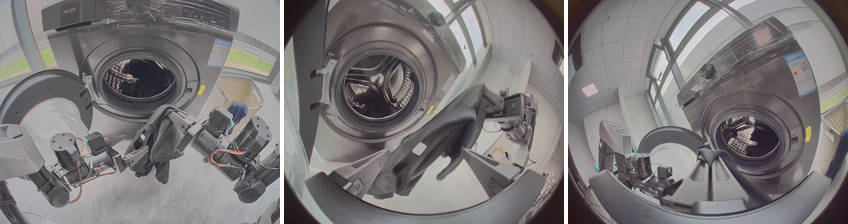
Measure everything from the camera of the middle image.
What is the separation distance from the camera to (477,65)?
5.161ft

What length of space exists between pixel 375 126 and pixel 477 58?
2646mm

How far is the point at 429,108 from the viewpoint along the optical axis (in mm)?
400

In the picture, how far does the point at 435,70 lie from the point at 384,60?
0.330 metres

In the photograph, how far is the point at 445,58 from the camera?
0.264 m

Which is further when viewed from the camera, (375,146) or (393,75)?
(393,75)

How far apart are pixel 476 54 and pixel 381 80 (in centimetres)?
253.7

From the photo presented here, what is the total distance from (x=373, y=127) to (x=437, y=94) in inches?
13.01

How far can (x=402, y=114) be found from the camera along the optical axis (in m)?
0.375

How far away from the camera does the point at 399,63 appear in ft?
1.447

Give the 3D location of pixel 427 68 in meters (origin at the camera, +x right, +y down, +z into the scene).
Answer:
(0.012, -0.164, 0.263)

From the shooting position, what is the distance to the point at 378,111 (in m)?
0.422

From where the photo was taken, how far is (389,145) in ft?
1.270

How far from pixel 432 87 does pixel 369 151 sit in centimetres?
45.4

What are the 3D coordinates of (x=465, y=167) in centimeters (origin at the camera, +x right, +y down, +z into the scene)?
(58.8, 79.6, 84.7)

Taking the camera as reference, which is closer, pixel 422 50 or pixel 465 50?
pixel 422 50

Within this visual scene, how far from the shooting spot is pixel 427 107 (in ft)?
1.281

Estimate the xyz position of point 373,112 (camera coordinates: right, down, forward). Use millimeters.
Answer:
(-244, 5, 326)

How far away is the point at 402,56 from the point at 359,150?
1.462ft

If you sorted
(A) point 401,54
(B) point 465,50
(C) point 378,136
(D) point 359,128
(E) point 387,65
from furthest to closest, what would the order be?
(B) point 465,50, (E) point 387,65, (C) point 378,136, (D) point 359,128, (A) point 401,54

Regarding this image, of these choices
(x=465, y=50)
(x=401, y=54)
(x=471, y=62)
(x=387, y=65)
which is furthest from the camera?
(x=471, y=62)

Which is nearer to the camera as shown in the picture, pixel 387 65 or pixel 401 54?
pixel 401 54

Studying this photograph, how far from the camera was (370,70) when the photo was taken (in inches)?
13.94
